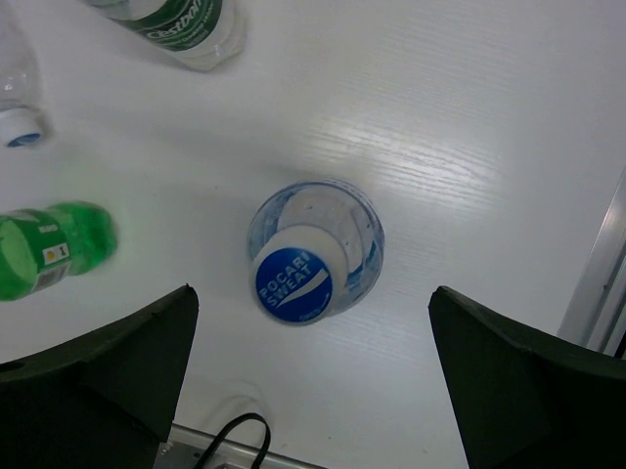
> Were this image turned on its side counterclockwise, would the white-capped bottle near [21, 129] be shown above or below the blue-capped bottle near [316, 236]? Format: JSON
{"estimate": "below"}
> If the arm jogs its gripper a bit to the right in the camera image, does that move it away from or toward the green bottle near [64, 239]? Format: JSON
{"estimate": "away from"}
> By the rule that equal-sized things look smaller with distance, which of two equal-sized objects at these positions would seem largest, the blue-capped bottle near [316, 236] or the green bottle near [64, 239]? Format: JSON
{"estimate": "the blue-capped bottle"}
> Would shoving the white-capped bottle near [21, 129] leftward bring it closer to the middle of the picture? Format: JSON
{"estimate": "no"}
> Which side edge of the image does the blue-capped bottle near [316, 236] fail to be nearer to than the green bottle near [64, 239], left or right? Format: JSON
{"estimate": "left"}
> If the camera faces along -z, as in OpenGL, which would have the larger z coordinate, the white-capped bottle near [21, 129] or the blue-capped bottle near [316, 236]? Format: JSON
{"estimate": "the blue-capped bottle"}
